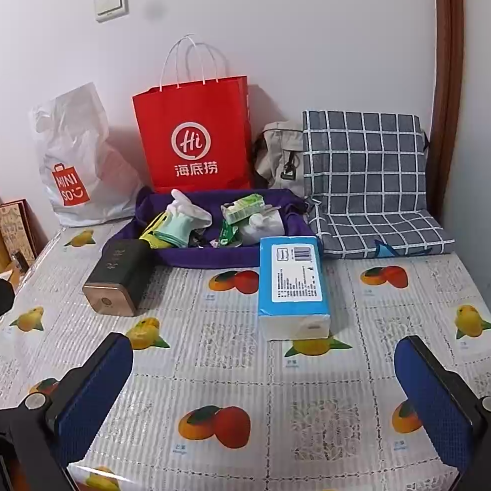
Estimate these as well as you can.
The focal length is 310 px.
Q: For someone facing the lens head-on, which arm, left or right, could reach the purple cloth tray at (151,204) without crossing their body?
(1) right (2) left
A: 1
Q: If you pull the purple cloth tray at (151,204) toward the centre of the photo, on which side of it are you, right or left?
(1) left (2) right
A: 2
